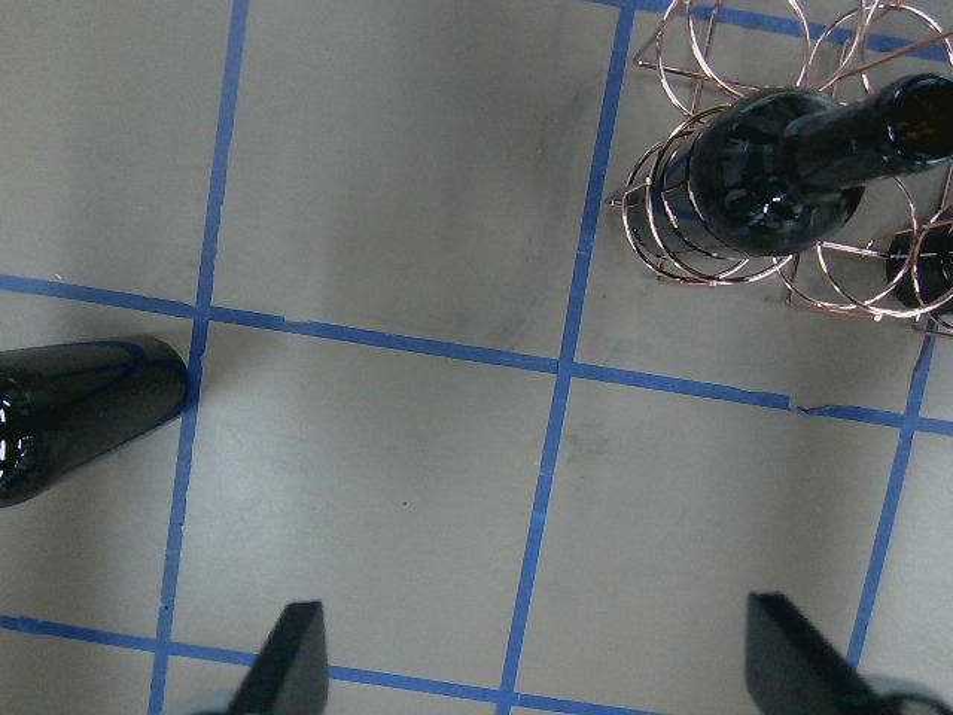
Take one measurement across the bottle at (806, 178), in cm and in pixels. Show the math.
Actual span ≈ 6.5 cm
Endpoints: (798, 87), (813, 245)
Span in pixels = √((813 − 798)² + (245 − 87)²) = 159 px
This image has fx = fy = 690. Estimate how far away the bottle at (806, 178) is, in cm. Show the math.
Distance from the camera = focal length × actual span / span in pixels = 690 × 6.5 / 159 = 28.2 cm
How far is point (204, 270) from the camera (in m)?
0.455
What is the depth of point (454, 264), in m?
0.454
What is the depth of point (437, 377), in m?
0.463
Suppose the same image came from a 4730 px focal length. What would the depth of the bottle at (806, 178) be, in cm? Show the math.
Distance from the camera = focal length × actual span / span in pixels = 4730 × 6.5 / 159 = 193.4 cm
